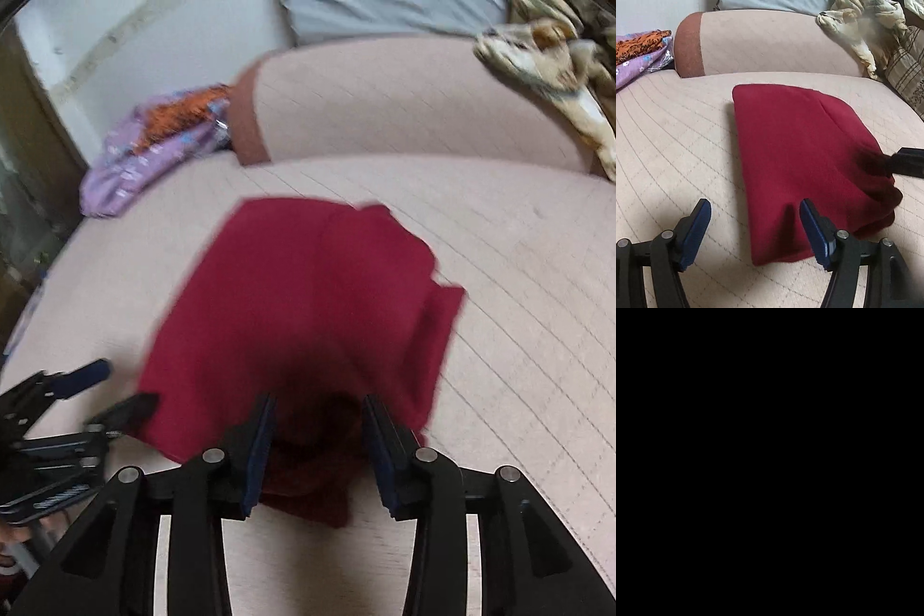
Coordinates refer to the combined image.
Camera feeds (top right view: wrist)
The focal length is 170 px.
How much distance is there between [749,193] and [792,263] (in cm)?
8.5

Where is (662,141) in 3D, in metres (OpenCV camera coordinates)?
(-0.175, -0.021, 0.230)

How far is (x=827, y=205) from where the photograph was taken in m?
0.139

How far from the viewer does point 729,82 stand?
15.19 inches

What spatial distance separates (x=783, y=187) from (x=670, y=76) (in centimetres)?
49.8

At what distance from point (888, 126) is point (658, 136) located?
1.639 feet

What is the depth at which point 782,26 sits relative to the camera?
424 millimetres

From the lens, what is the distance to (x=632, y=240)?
121 millimetres

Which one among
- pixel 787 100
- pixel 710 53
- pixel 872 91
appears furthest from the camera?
pixel 872 91

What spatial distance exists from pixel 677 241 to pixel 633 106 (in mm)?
397

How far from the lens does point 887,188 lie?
147 mm

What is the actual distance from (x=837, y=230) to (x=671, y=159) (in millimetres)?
222

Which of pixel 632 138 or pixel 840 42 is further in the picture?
pixel 840 42

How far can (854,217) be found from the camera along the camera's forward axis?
0.445 feet

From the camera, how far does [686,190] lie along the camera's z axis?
0.179 meters

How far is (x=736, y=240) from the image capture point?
0.149 metres

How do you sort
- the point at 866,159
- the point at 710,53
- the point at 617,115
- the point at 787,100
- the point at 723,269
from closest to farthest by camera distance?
the point at 723,269 → the point at 866,159 → the point at 787,100 → the point at 617,115 → the point at 710,53

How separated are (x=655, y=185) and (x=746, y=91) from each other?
188 millimetres

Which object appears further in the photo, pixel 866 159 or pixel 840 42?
pixel 840 42

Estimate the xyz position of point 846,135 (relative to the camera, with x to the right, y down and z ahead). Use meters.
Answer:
(0.098, -0.024, 0.194)

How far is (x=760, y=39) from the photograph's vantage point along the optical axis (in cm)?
42.3

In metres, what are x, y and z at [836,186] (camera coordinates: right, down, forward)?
(0.065, 0.031, 0.150)

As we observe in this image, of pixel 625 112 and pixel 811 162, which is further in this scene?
pixel 625 112
